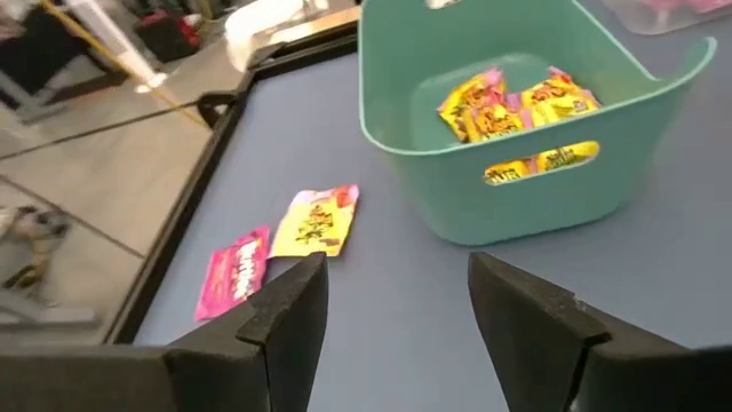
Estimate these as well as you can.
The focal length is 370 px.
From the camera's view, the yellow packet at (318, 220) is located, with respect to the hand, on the left.
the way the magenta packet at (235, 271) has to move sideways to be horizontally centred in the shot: right.
